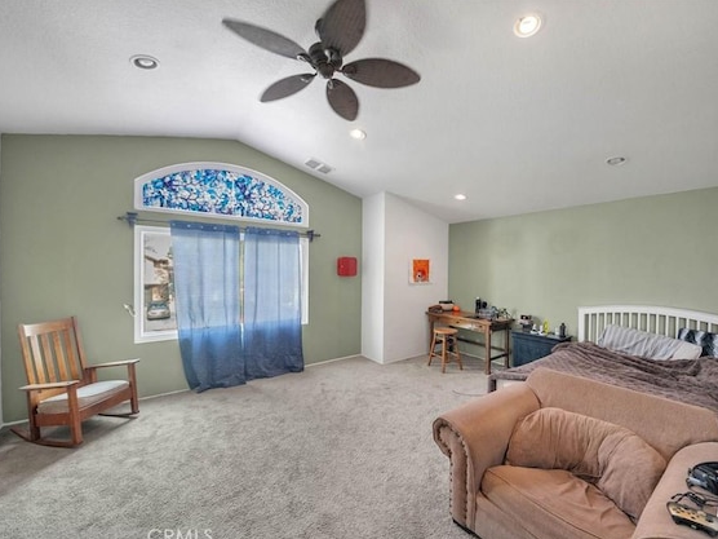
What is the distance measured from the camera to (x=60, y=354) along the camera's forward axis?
292 cm

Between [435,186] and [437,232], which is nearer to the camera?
[435,186]

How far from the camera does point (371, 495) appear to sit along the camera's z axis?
1995 millimetres

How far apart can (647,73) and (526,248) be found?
110 inches

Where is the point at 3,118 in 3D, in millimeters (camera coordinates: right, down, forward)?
(-2912, -1238, 2709)

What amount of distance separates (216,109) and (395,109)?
175cm

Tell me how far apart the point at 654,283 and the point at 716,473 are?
9.79ft

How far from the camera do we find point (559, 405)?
76.9 inches

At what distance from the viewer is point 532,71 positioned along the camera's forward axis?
2116mm

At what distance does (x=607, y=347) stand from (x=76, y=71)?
5.27 m

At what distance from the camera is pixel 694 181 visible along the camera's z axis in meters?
3.09

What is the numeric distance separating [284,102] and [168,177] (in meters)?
1.75

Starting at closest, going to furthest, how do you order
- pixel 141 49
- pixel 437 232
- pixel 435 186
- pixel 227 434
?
pixel 141 49 < pixel 227 434 < pixel 435 186 < pixel 437 232

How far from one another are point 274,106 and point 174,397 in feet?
10.6

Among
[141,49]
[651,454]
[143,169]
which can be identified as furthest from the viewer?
[143,169]

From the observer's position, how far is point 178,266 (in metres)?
3.63

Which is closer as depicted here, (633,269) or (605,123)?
(605,123)

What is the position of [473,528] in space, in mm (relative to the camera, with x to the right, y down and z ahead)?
(595, 1338, 1629)

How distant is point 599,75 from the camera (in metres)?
2.04

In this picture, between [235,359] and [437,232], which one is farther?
[437,232]

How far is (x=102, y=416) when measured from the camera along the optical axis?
3068 millimetres

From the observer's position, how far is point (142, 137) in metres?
3.55

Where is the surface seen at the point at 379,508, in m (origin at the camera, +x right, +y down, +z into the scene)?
(0.12, 1.42, 1.89)
